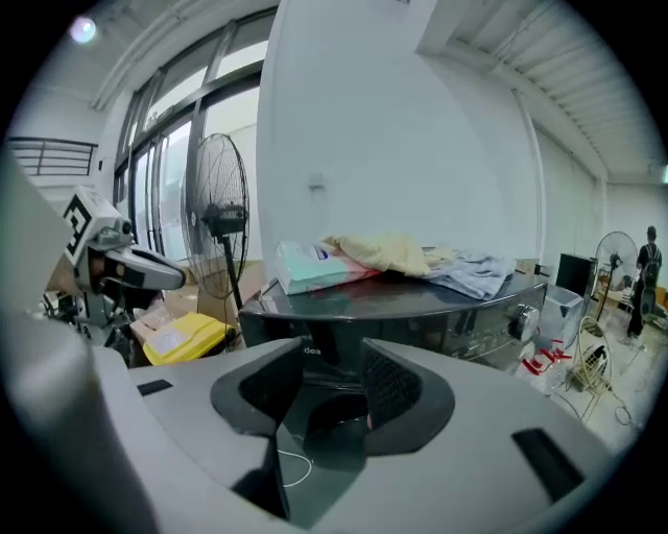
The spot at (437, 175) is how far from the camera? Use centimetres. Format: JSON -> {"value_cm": 80.8}
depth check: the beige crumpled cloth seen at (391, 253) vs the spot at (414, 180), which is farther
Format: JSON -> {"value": "spot at (414, 180)"}
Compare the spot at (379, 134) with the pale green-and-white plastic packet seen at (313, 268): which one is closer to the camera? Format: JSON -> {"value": "pale green-and-white plastic packet seen at (313, 268)"}
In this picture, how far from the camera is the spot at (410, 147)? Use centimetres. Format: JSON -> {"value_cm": 78.4}
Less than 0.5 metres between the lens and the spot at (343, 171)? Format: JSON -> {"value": false}
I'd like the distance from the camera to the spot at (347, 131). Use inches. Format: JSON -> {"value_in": 31.3}
